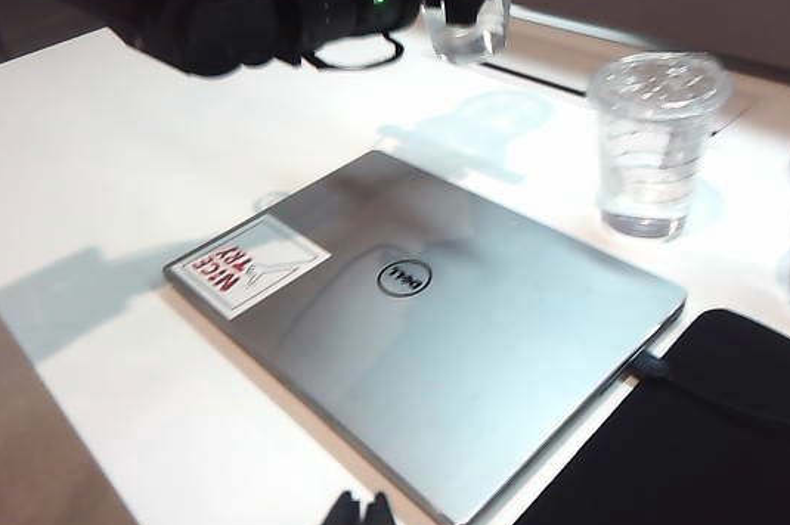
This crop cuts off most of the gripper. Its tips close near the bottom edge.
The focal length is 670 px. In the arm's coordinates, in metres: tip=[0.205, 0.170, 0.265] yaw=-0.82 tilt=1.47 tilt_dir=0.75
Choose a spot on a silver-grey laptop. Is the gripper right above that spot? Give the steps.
Silver-grey laptop: at (436, 336)
Where the gripper would land: below the image
Gap right in the image ~ -0.007 m
Gap up in the image ~ 0.270 m
Image right, in the arm's axes = (cos(yaw), sin(yaw)) = (cos(-0.82), sin(-0.82)) = (0.682, -0.731)
Image up, in the arm's axes = (-sin(yaw), cos(yaw)) = (0.731, 0.682)
Move = gap right * image right + gap up * image up = -0.007 * (0.682, -0.731) + 0.270 * (0.731, 0.682) = (0.193, 0.189) m
Goal = tip + move = (0.205, 0.170) + (0.193, 0.189) = (0.398, 0.359) m
Distance to move = sqrt(0.193**2 + 0.189**2) = 0.270 m
Lined up (within 0.02 m)? 0.270 >= 0.02, so no
